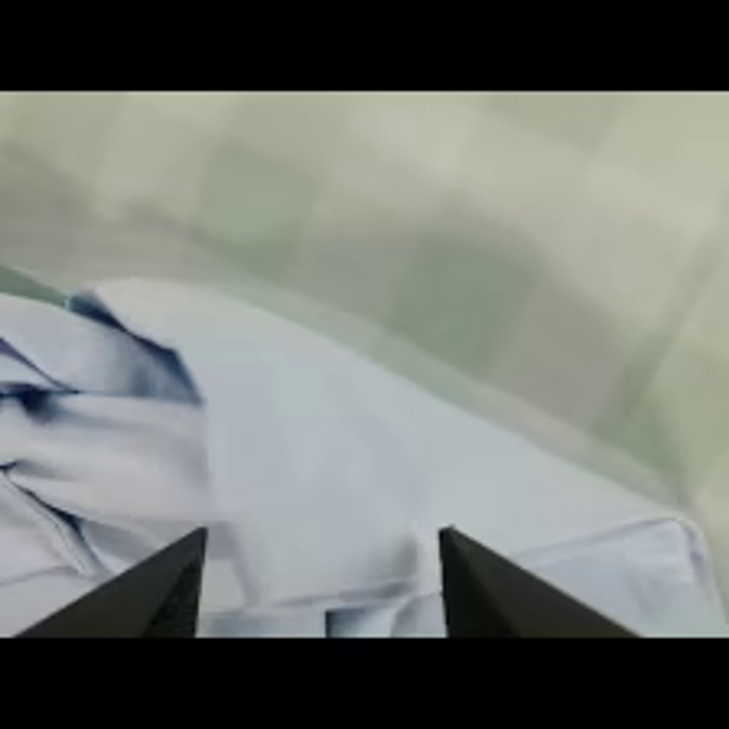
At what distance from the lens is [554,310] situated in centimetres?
23.9

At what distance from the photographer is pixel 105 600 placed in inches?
5.75

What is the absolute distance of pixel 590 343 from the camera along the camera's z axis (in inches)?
9.38

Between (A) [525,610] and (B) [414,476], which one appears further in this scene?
(B) [414,476]

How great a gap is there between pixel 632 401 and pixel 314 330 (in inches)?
4.21

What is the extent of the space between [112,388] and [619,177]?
7.25 inches

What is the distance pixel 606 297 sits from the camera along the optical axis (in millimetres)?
235

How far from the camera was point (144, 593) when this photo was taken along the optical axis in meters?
0.150

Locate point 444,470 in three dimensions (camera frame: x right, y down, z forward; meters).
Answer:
(0.044, 0.022, 0.257)

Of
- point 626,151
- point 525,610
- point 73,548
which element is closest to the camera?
point 525,610

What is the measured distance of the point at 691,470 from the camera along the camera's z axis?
0.238 metres

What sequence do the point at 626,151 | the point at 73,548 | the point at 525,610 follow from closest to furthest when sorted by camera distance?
the point at 525,610 → the point at 626,151 → the point at 73,548

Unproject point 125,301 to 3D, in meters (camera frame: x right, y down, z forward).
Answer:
(-0.067, -0.037, 0.263)

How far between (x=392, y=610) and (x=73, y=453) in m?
0.132

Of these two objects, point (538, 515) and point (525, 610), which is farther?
point (538, 515)

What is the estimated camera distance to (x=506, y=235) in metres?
0.239

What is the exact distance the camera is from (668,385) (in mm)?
235

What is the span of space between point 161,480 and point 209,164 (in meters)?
0.115

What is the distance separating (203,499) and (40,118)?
150 mm

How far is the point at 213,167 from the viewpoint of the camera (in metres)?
0.258

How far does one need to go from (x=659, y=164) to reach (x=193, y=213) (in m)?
0.151

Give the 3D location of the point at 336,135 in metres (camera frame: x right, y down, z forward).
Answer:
(0.007, -0.089, 0.246)
